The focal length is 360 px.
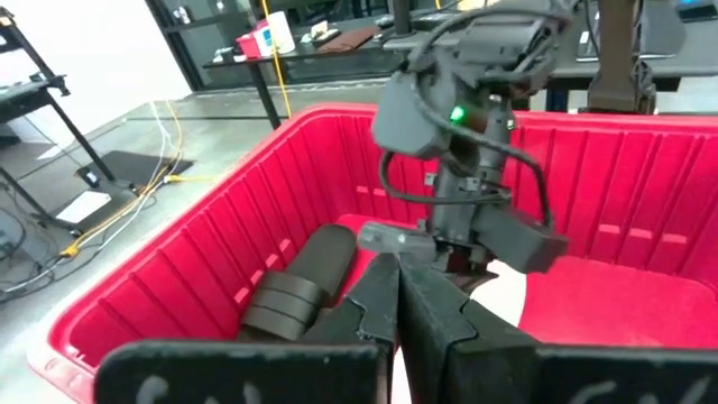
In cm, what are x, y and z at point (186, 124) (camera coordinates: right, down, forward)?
(-211.4, -98.4, 435.0)

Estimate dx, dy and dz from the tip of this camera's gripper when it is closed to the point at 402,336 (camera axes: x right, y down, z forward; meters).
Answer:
(0.000, 0.014, -0.018)

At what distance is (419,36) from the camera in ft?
3.55

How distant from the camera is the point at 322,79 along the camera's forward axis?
403.3 centimetres

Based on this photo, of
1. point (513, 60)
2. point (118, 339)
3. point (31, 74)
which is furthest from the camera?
point (31, 74)

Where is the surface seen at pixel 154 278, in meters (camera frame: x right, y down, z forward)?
(-0.212, 0.075, 0.368)

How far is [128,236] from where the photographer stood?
8.618 ft

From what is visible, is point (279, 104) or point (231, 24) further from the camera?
point (231, 24)

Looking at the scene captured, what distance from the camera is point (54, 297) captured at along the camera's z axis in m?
2.25

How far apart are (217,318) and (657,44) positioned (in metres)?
1.07

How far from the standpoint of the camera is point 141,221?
9.002ft

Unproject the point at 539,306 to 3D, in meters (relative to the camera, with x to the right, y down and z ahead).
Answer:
(0.221, 0.127, 0.452)

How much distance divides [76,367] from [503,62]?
1.277ft

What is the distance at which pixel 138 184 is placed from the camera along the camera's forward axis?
3253 millimetres

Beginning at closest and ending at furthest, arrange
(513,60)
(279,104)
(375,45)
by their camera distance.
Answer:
1. (513,60)
2. (375,45)
3. (279,104)

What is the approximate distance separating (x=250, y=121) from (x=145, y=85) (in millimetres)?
2195

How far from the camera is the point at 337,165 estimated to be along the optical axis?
595mm

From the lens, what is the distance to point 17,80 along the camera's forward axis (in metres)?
2.50

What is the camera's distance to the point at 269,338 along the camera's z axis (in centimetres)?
43.9

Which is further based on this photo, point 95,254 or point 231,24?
point 231,24

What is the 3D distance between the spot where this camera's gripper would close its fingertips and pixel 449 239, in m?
0.19

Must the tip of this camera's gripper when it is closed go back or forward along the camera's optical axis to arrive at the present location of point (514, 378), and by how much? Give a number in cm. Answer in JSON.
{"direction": "back", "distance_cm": 7.0}

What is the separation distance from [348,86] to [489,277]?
12.531 feet

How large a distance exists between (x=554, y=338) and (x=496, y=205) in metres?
0.24

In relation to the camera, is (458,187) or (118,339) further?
(118,339)

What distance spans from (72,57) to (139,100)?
869mm

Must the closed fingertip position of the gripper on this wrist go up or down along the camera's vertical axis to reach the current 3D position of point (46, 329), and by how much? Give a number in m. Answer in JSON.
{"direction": "down", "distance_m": 0.083}
